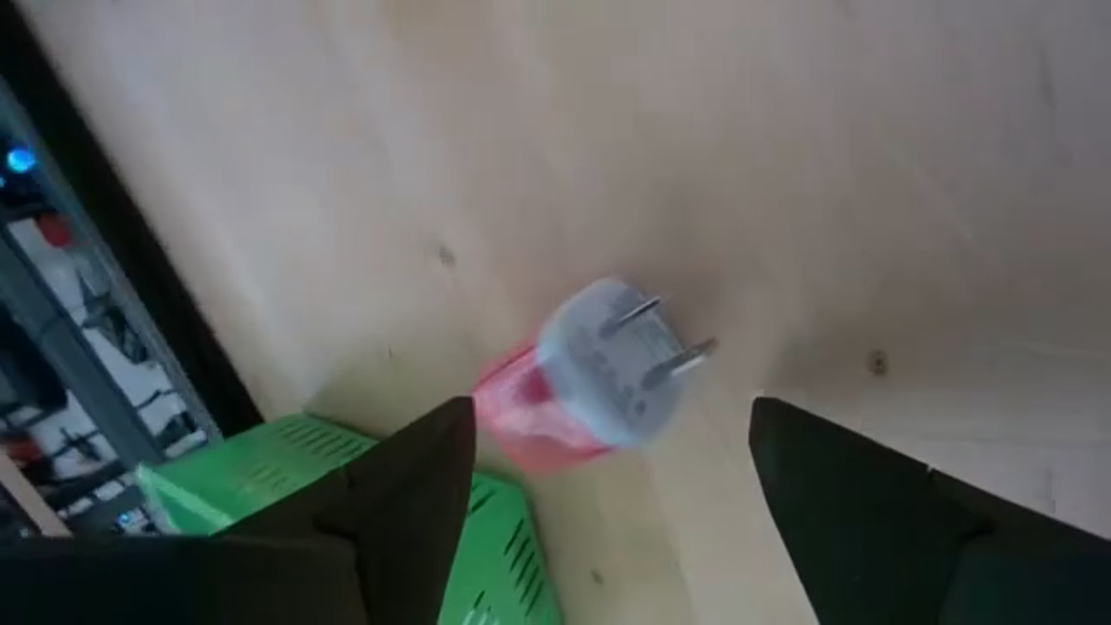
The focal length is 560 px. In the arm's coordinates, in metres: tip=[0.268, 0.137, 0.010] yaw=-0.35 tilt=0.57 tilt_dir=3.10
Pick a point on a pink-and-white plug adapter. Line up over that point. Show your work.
Pink-and-white plug adapter: pixel (599, 374)
Where the gripper would land: (612, 417)
Gap right in the image ≈ -0.002 m
Gap up in the image ≈ 0.011 m
Image right, in the arm's axes = (cos(yaw), sin(yaw)) = (cos(-0.35), sin(-0.35)) = (0.939, -0.343)
Image up, in the arm's axes = (-sin(yaw), cos(yaw)) = (0.343, 0.939)
Move = gap right × image right + gap up × image up = -0.002 × (0.939, -0.343) + 0.011 × (0.343, 0.939) = (0.002, 0.011) m
Target = tip + move = (0.268, 0.137) + (0.002, 0.011) = (0.270, 0.148) m
Distance to move = √(0.002² + 0.011²) = 0.011 m
Lined up to begin with (within 0.02 m)? 0.011 < 0.02, so yes
